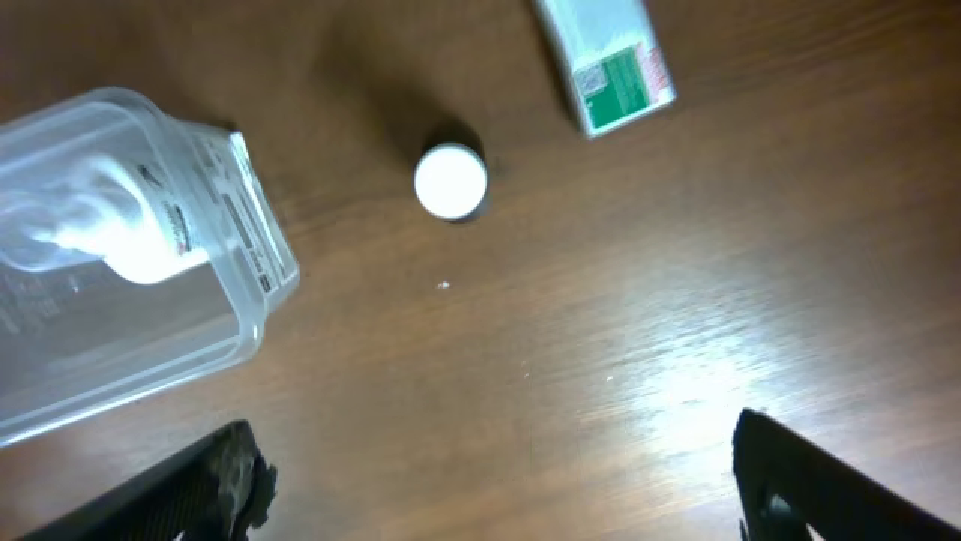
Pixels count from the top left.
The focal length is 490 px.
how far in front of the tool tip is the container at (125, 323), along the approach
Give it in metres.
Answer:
~0.214 m.
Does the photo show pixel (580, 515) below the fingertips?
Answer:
Yes.
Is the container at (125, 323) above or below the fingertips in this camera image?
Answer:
Above.
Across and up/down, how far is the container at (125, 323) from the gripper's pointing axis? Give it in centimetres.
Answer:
Left by 24.4 cm, then down by 10.2 cm.
